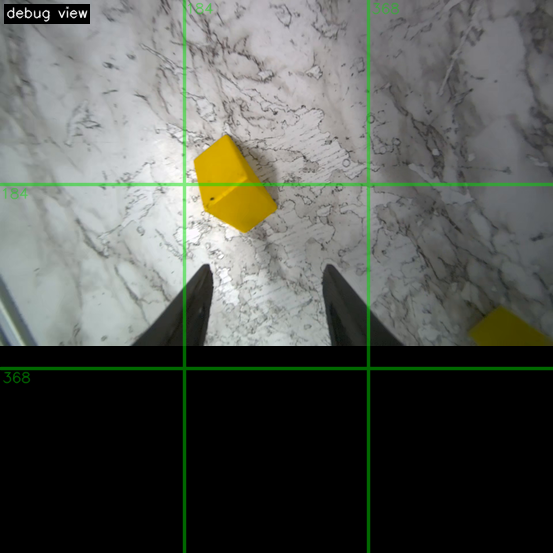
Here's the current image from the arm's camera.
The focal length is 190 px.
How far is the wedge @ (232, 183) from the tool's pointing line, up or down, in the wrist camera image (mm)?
up by 33 millimeters

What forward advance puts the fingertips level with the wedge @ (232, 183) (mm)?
roughly 27 millimeters

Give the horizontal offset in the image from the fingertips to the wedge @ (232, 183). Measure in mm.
left by 18 millimeters

